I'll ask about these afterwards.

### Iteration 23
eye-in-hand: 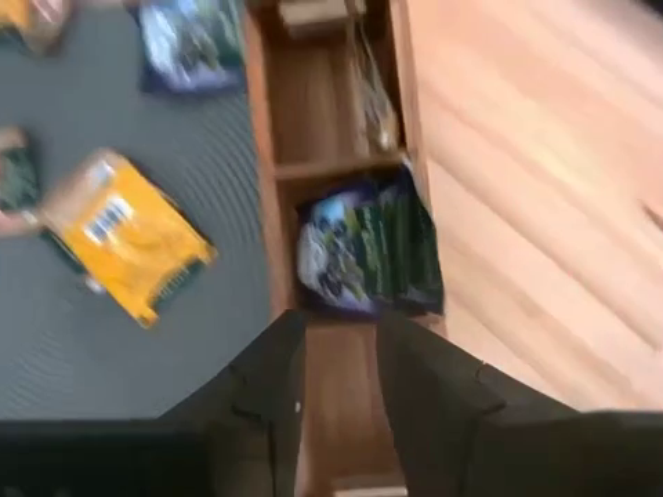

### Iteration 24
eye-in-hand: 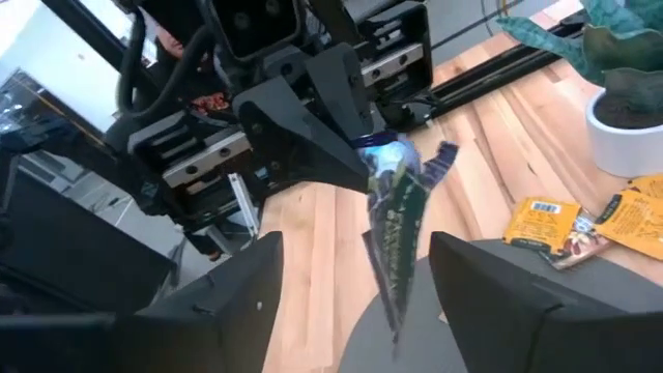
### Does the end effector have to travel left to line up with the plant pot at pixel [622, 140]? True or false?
false

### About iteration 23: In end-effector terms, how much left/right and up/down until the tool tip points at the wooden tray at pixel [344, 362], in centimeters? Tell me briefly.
1.1 cm right and 7.9 cm down, roughly.

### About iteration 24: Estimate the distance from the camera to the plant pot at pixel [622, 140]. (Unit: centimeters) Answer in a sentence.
I'd say 35.3 cm.

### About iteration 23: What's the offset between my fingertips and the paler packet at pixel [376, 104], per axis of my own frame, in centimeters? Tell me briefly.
Looks like 2.7 cm right, 4.6 cm up and 14.1 cm forward.

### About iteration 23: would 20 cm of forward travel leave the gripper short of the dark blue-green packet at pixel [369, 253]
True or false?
false

